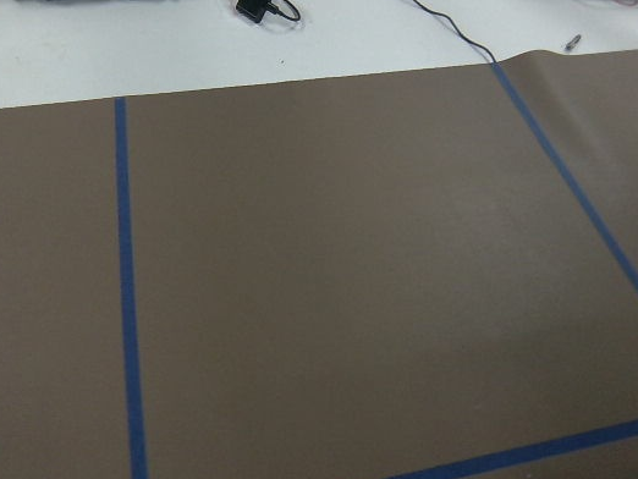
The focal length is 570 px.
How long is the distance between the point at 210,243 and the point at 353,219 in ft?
0.385

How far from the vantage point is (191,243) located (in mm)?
450

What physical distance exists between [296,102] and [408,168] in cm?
12.9

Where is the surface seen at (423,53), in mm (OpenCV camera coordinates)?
(136, -243, 741)

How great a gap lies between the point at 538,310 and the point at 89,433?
32.6 cm

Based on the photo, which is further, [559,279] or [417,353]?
[559,279]

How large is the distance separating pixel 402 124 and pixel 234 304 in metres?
0.235

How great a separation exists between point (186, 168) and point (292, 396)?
22.2cm

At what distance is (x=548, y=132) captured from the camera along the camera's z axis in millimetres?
525

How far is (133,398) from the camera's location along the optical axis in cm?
38.2

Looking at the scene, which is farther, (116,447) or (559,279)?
(559,279)

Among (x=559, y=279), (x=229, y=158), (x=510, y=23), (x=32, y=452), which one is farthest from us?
(x=510, y=23)

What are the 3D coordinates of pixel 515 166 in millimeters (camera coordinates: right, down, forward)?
(173, -64, 501)

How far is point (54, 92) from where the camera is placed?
2.083ft

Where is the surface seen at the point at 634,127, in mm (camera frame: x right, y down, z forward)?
(295, -104, 530)

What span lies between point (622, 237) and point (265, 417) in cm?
31.8

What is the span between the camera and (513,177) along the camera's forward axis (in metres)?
0.494

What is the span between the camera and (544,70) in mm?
571

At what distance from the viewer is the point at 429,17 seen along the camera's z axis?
30.98 inches

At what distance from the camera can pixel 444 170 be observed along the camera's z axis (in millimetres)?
498

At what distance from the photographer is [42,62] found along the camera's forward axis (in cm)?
66.1

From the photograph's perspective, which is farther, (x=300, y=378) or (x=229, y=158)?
(x=229, y=158)

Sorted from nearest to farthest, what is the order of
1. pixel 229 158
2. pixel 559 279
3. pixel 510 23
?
pixel 559 279, pixel 229 158, pixel 510 23
